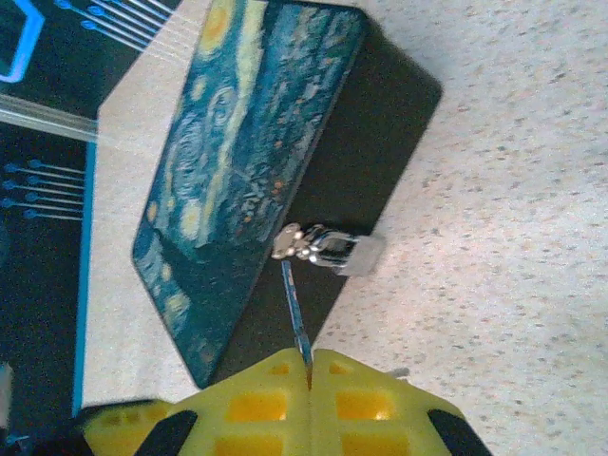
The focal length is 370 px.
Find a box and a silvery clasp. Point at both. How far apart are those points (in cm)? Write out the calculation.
Box: pixel (248, 161), depth ≈ 22.7 cm
Silvery clasp: pixel (328, 251), depth ≈ 22.9 cm
Difference in the image plane ≈ 7.3 cm
Depth difference = 22.9 - 22.7 = 0.2 cm
Total distance = sqrt(difference in the image plane^2 + depth difference^2) = sqrt(7.3^2 + 0.2^2) = 7.3 cm
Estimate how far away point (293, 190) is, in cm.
19.7
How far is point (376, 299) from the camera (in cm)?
25.3
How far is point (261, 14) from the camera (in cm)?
23.3
